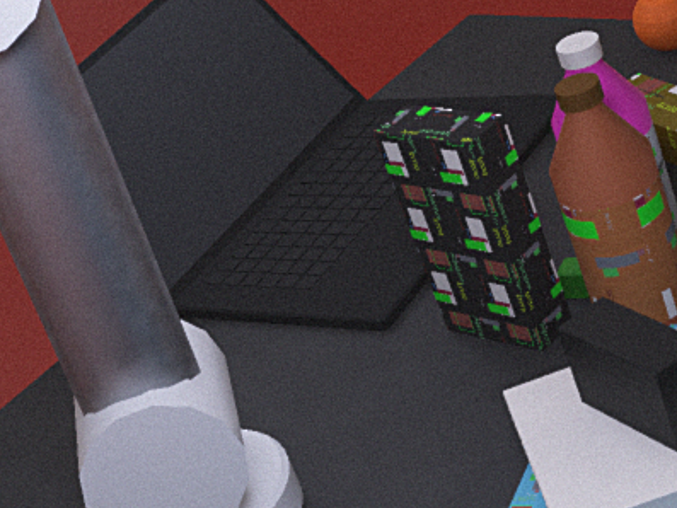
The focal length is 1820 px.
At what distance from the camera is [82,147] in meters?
1.08

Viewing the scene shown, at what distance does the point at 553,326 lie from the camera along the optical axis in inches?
51.16

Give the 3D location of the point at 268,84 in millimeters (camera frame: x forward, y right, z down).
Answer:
(1672, -64, -156)

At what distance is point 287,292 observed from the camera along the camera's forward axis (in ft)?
4.81

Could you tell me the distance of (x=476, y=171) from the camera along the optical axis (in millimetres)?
1225

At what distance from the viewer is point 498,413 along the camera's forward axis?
49.30 inches

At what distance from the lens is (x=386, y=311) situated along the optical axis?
1.39 meters

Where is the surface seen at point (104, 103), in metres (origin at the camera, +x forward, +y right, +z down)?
(1.572, -0.203, -0.131)

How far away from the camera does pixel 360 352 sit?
1.38m

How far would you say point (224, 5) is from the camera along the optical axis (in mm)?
1688

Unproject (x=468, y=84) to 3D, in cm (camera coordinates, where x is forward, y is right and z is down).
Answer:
(170.3, 12.0, -15.8)

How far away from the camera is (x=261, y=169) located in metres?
1.62

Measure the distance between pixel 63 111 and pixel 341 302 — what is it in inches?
16.31
